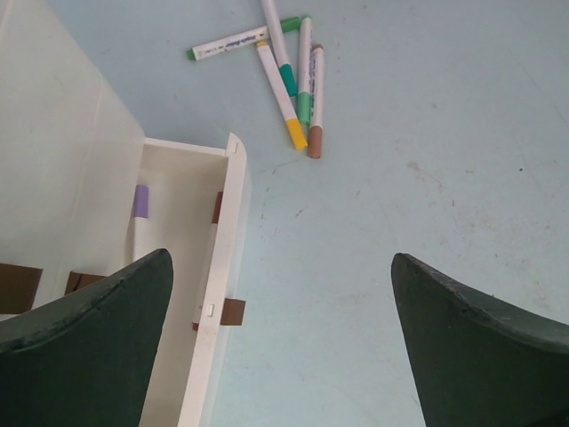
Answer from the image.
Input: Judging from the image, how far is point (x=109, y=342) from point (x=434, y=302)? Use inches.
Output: Around 3.5 in
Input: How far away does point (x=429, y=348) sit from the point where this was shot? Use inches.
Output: Around 4.4 in
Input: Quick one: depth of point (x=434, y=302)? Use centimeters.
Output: Around 10.7 cm
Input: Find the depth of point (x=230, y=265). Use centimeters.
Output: Around 28.6 cm
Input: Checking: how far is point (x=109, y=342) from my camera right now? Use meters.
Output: Around 0.097 m
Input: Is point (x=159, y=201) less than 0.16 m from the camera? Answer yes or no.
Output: No
